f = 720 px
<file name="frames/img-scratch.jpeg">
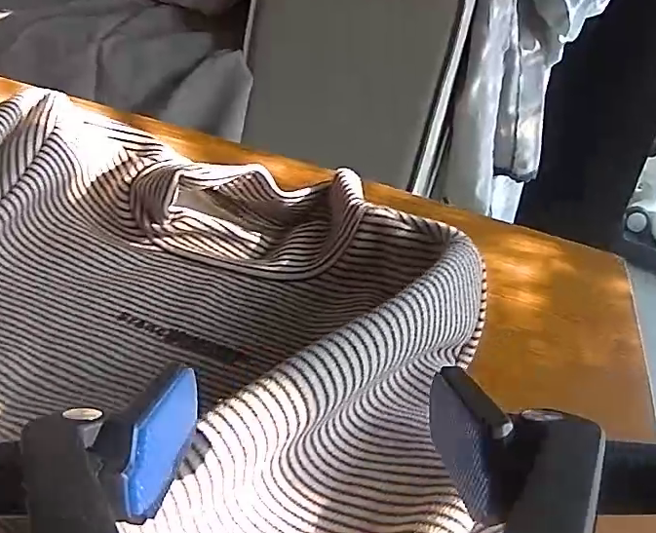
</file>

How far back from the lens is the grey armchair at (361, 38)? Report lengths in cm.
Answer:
77.5
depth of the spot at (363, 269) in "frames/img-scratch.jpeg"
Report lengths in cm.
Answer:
33.4
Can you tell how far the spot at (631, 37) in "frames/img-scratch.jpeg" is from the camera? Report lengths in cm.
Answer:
114.4
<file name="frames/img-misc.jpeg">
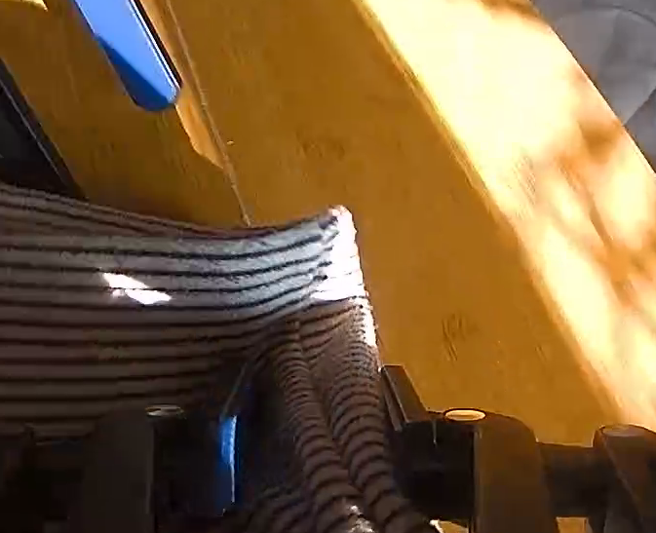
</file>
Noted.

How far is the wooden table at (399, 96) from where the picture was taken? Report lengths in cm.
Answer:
34.8
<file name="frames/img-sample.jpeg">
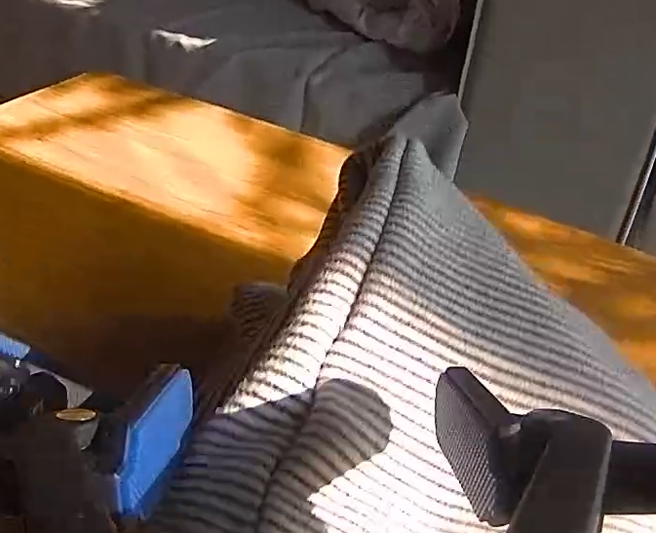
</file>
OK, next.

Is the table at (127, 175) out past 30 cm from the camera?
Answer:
Yes
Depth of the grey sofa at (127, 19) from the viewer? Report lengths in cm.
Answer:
98.6
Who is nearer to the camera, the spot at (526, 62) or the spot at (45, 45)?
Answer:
spot at (526, 62)
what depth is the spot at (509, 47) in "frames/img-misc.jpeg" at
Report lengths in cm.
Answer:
42.6
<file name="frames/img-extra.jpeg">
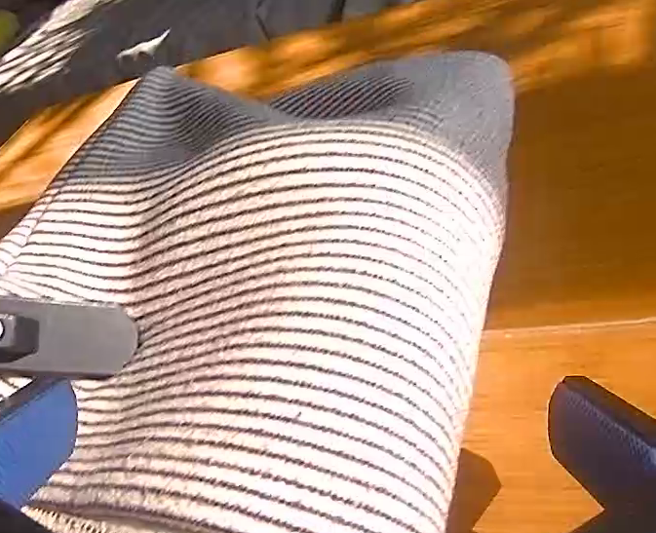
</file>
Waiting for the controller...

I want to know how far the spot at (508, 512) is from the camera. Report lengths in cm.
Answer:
15.8
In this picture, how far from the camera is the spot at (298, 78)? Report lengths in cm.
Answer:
40.1
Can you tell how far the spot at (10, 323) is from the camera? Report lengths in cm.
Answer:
16.0
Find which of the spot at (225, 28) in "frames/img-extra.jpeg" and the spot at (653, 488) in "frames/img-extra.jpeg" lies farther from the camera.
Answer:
spot at (225, 28) in "frames/img-extra.jpeg"
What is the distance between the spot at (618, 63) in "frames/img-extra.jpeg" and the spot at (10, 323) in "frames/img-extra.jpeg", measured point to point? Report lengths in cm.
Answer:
25.1
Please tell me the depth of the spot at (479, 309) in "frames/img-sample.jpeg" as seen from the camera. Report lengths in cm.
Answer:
18.5
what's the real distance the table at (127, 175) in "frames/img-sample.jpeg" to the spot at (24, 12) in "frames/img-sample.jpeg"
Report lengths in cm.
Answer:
83.1
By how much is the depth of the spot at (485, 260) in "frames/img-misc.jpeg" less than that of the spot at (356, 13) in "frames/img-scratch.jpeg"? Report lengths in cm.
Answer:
45.8
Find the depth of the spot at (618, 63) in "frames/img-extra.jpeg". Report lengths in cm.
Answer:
28.0
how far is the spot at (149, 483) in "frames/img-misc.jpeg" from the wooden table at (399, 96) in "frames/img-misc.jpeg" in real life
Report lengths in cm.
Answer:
29.7
